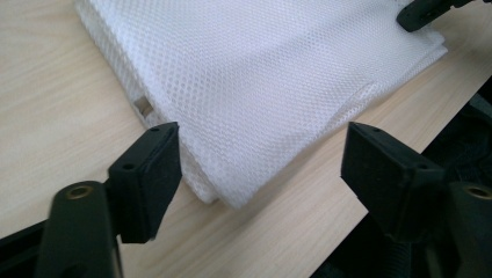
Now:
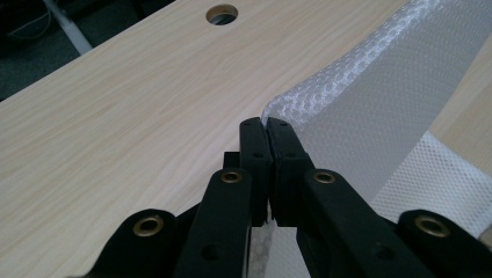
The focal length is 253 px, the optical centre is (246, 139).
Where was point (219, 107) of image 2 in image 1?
out of view
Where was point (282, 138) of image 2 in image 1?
on the gripper
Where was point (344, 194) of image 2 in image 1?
on the gripper
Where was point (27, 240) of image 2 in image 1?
out of view
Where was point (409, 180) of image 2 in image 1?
out of view
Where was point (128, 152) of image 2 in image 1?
out of view
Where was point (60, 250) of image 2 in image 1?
out of view
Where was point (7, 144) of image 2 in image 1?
out of view
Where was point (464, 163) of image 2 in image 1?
out of view
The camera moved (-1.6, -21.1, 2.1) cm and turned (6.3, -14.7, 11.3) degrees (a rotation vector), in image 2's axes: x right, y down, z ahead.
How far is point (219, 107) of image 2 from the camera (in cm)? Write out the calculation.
Same point in image 1: out of view, so can't triangulate
Depth ≈ 30.1 cm
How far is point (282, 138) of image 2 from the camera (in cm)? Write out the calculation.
Same point in image 1: it moves with the camera, so can't triangulate
Depth ≈ 9.3 cm
